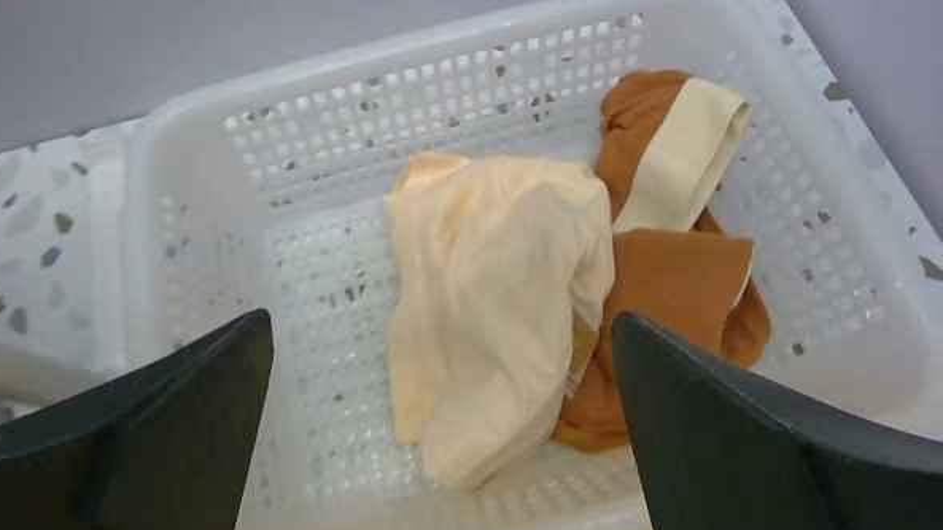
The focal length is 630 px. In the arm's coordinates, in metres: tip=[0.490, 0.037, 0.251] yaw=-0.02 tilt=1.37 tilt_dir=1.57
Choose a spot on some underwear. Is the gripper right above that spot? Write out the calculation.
Underwear: at (488, 290)
Going straight down, the gripper lands at: (474, 453)
Gap right in the image ≈ 0.009 m
Gap up in the image ≈ 0.076 m
Image right, in the arm's axes = (cos(yaw), sin(yaw)) = (cos(-0.02), sin(-0.02)) = (1.000, -0.020)
Image up, in the arm's axes = (-sin(yaw), cos(yaw)) = (0.020, 1.000)
Move = gap right × image right + gap up × image up = 0.009 × (1.000, -0.020) + 0.076 × (0.020, 1.000) = (0.011, 0.076) m
Target = tip + move = (0.490, 0.037) + (0.011, 0.076) = (0.501, 0.113) m
Length of the move = √(0.011² + 0.076²) = 0.077 m
Lined up (within 0.02 m)? 0.077 ≥ 0.02, so no
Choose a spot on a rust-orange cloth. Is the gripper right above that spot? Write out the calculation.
Rust-orange cloth: at (671, 282)
Going straight down, the gripper lands at: (474, 453)
Gap right in the image ≈ 0.103 m
Gap up in the image ≈ 0.084 m
Image right, in the arm's axes = (cos(yaw), sin(yaw)) = (cos(-0.02), sin(-0.02)) = (1.000, -0.020)
Image up, in the arm's axes = (-sin(yaw), cos(yaw)) = (0.020, 1.000)
Move = gap right × image right + gap up × image up = 0.103 × (1.000, -0.020) + 0.084 × (0.020, 1.000) = (0.105, 0.082) m
Target = tip + move = (0.490, 0.037) + (0.105, 0.082) = (0.595, 0.119) m
Length of the move = √(0.105² + 0.082²) = 0.133 m
Lined up (within 0.02 m)? 0.133 ≥ 0.02, so no
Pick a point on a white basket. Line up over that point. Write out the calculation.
White basket: at (322, 123)
Going straight down, the gripper lands at: (474, 453)
Gap right in the image ≈ -0.085 m
Gap up in the image ≈ 0.182 m
Image right, in the arm's axes = (cos(yaw), sin(yaw)) = (cos(-0.02), sin(-0.02)) = (1.000, -0.020)
Image up, in the arm's axes = (-sin(yaw), cos(yaw)) = (0.020, 1.000)
Move = gap right × image right + gap up × image up = -0.085 × (1.000, -0.020) + 0.182 × (0.020, 1.000) = (-0.081, 0.184) m
Target = tip + move = (0.490, 0.037) + (-0.081, 0.184) = (0.409, 0.221) m
Length of the move = √((-0.081)² + 0.184²) = 0.201 m
Already lined up (within 0.02 m)? 0.201 ≥ 0.02, so no
